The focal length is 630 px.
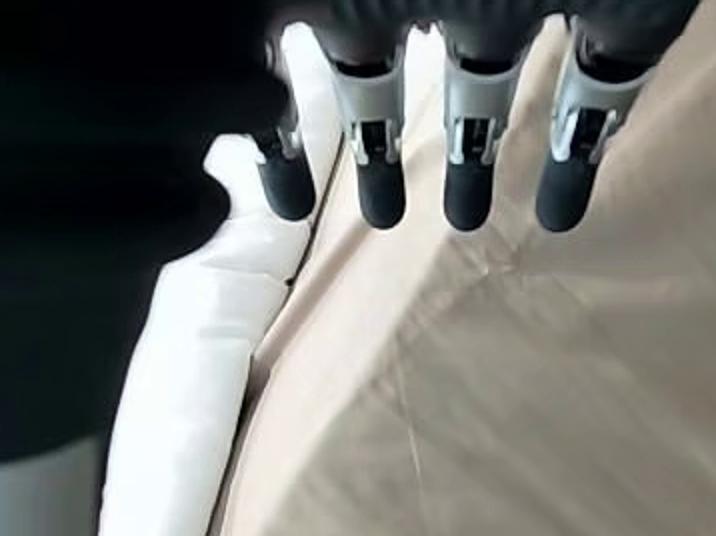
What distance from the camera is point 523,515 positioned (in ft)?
1.242

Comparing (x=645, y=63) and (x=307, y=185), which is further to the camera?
(x=307, y=185)

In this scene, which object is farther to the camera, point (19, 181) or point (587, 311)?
point (587, 311)

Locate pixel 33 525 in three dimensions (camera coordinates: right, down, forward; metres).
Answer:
(-0.034, 0.027, 0.067)

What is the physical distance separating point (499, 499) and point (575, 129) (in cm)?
30.6

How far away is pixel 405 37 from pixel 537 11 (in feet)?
0.163

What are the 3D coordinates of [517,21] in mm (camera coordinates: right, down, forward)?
(19, -29, 78)

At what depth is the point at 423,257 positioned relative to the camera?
0.376 meters

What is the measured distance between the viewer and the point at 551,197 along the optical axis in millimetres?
150

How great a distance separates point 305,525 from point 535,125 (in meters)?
0.271

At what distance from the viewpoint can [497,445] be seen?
376 millimetres

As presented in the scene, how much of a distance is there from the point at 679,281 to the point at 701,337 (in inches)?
1.57

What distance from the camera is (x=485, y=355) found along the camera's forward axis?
0.374 meters

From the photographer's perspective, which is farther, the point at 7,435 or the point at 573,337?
the point at 573,337

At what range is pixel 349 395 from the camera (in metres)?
0.376

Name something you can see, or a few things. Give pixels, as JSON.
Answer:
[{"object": "sheet", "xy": [585, 453]}]

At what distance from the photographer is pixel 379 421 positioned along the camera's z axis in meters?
0.374

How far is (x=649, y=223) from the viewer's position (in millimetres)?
364
